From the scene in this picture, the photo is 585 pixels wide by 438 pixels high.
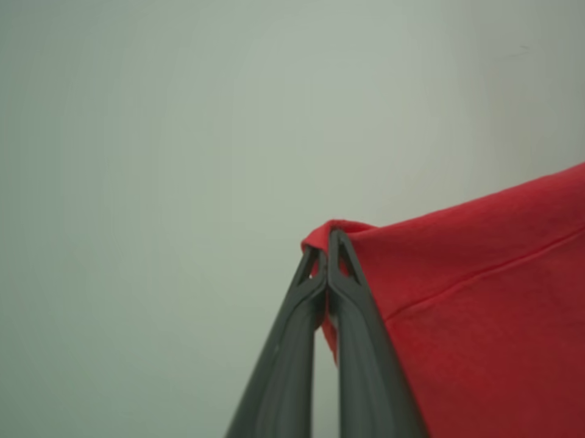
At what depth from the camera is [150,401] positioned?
0.469m

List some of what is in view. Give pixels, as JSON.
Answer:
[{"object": "red cloth", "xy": [543, 304]}]

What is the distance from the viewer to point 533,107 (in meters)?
0.583

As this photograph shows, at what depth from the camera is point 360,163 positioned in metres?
0.554

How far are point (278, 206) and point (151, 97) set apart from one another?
292 millimetres

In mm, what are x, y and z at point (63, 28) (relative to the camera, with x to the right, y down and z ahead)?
(-403, -336, 540)

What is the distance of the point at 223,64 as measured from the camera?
1.828ft

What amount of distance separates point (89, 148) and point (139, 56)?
185 mm

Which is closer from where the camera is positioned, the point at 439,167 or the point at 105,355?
the point at 105,355

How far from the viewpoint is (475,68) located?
1.945ft

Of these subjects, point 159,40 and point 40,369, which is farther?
point 159,40

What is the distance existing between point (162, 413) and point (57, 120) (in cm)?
51.7

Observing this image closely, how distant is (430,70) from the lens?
0.590m

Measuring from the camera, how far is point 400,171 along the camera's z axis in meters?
0.559

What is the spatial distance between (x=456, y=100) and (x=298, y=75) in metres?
0.327

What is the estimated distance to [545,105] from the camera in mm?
581

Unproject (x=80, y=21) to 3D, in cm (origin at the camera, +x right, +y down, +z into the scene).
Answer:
(-37.5, -35.0, 54.3)
